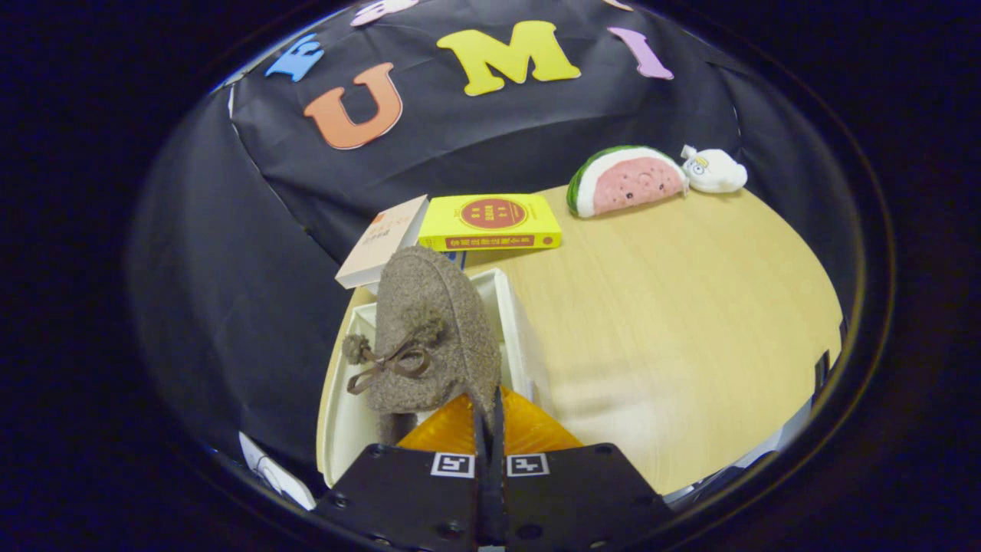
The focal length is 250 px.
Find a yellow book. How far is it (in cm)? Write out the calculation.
Position in the image: (492, 221)
Endpoints: (422, 224), (556, 220)
Span in pixels = √((556 − 422)² + (224 − 220)²) = 134 px
Actual span ≈ 26.8 cm
Depth = focal length × actual span / span in pixels = 250 × 26.8 / 134 = 50.0 cm
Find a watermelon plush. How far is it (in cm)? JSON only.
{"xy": [628, 177], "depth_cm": 41.6}
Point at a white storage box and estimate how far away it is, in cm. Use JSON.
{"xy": [349, 426], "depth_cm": 16.8}
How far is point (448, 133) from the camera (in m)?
0.602
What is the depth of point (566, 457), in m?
0.061
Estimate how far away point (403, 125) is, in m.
0.560
